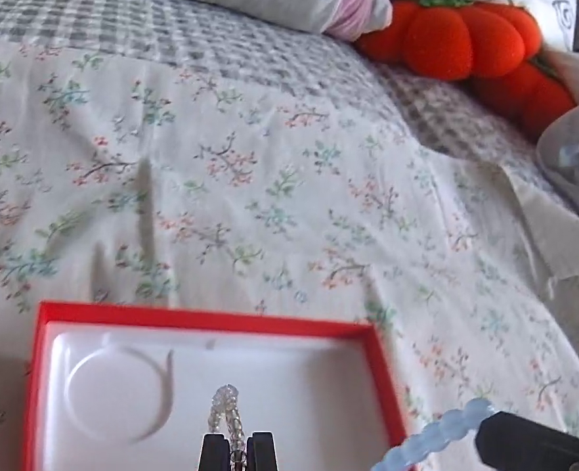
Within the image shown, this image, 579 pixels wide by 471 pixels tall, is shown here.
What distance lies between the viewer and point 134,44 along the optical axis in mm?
467

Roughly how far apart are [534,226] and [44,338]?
53.7 centimetres

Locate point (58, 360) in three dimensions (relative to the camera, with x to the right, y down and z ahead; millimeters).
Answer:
(-108, 56, 202)

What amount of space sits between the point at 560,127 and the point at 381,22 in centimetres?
33.6

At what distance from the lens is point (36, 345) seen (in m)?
0.19

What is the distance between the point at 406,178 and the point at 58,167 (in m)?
0.35

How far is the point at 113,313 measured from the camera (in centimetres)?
21.7

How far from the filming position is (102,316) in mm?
216

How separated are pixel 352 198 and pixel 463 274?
0.447ft

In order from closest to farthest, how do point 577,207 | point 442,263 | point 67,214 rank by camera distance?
point 67,214
point 442,263
point 577,207

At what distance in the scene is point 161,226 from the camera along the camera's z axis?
0.34 meters

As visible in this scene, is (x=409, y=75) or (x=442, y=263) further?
(x=409, y=75)

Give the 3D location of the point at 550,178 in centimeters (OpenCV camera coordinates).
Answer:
(40.3, -10.2, 66.8)

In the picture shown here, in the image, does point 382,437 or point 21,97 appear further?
point 21,97

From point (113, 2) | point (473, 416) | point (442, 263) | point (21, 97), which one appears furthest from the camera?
point (113, 2)

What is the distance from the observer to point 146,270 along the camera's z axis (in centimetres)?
30.2

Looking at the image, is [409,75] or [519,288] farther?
[409,75]

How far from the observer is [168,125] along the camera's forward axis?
42.5 centimetres

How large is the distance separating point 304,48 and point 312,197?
0.33m

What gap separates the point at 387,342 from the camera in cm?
33.9

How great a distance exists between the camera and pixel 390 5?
75.0 cm

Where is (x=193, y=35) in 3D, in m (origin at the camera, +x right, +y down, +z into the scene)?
(-0.113, -0.254, 0.559)

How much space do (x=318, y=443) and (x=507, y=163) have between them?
0.55 metres
